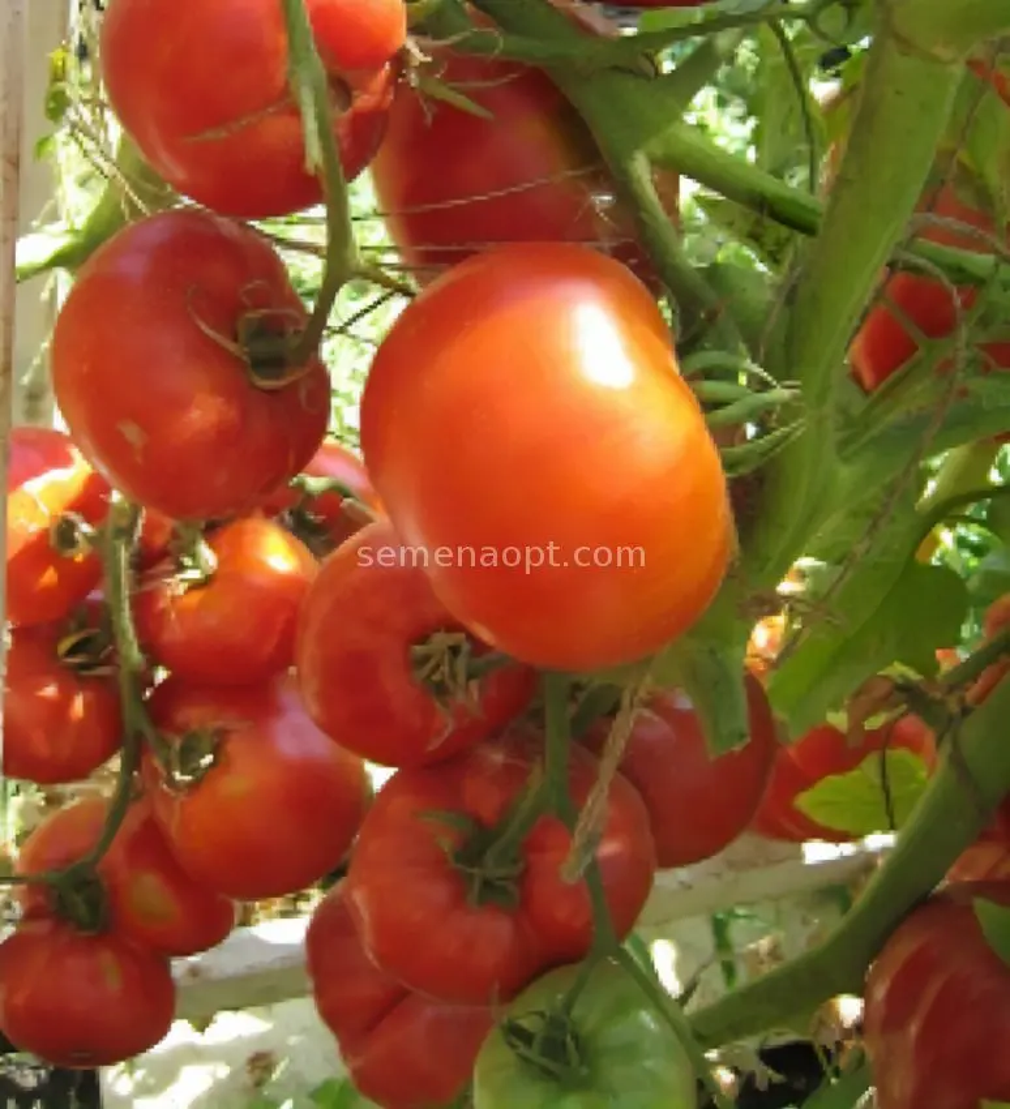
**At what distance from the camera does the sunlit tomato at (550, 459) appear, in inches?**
19.7 inches

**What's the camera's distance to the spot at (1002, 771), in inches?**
29.8 inches

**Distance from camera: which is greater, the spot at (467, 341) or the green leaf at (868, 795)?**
The green leaf at (868, 795)

